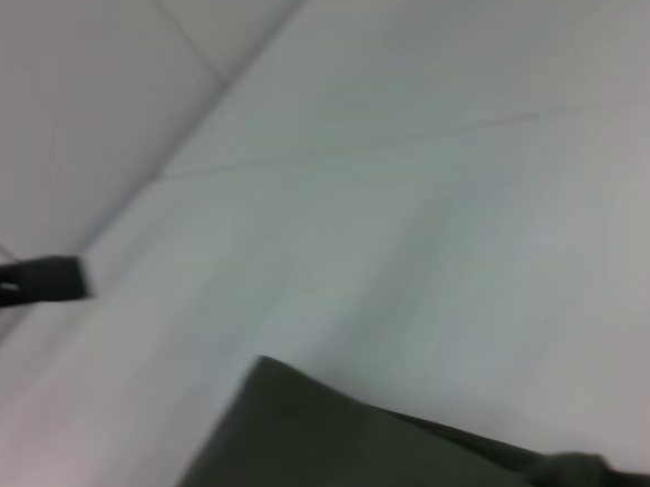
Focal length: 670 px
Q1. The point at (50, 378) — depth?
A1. 627 mm

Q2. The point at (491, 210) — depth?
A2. 422 mm

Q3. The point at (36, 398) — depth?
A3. 615 mm

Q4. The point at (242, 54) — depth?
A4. 1042 mm

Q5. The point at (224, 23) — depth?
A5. 1017 mm

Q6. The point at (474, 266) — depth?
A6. 392 mm

